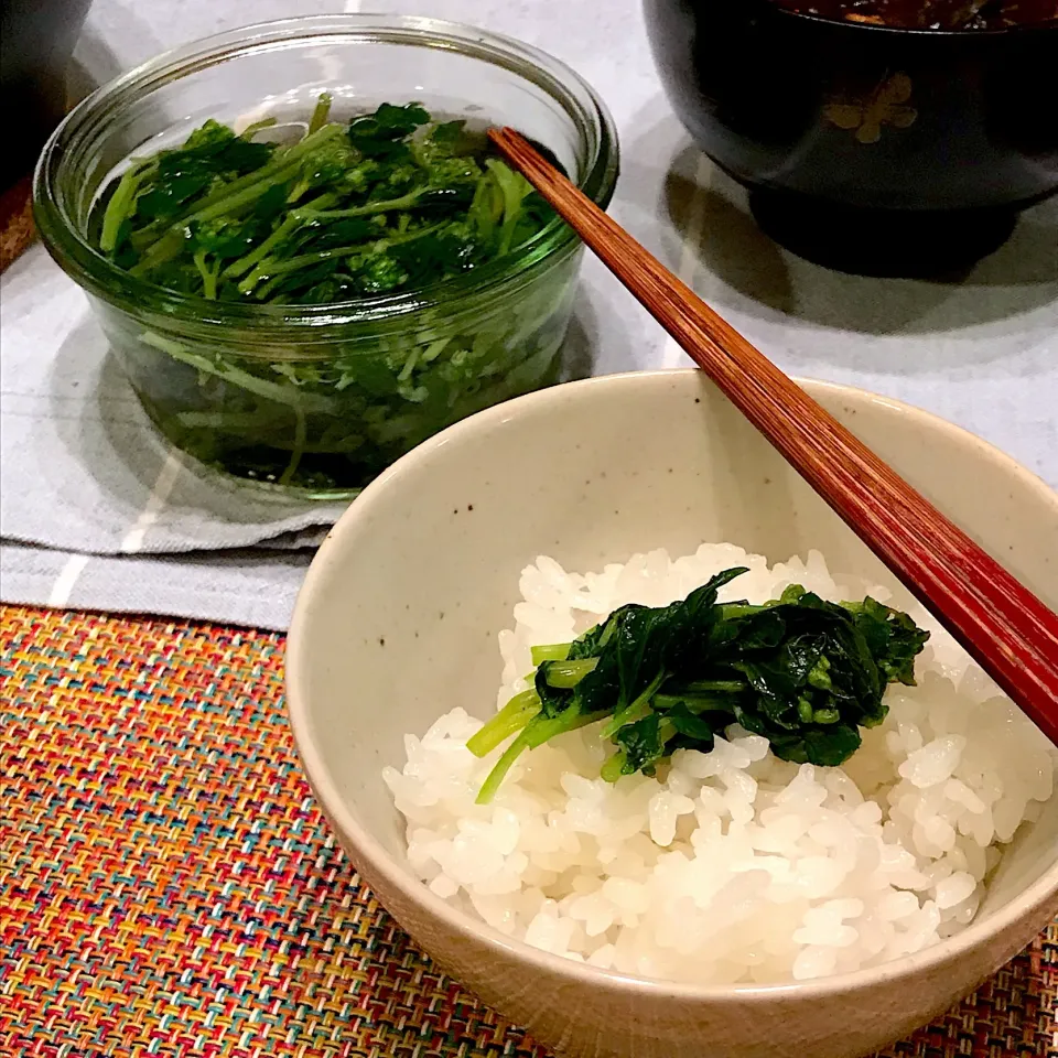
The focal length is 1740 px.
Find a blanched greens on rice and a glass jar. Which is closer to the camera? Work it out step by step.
Blanched greens on rice: pixel (715, 679), depth ≈ 25.5 cm
Glass jar: pixel (334, 351), depth ≈ 30.8 cm
Compare the depths: 25.5 < 30.8
Closer to the camera: blanched greens on rice
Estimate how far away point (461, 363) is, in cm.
31.9
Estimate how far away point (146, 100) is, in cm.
36.7
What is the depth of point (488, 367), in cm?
32.4
